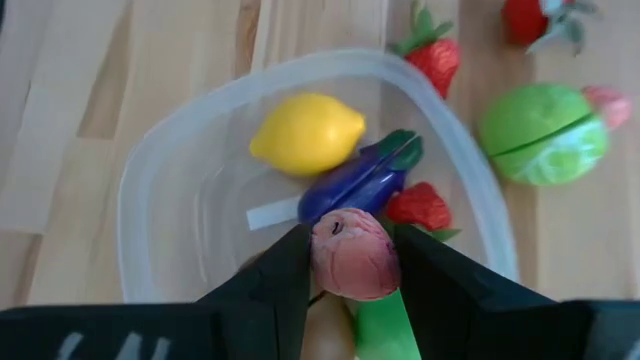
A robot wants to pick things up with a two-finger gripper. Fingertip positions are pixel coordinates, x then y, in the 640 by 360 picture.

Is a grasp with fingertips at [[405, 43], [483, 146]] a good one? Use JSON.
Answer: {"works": false, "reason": "finger_hits_object"}

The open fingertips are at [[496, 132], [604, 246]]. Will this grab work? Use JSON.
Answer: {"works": false, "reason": "finger_hits_object"}

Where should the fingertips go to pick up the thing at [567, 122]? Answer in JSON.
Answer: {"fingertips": [[480, 90], [574, 202]]}

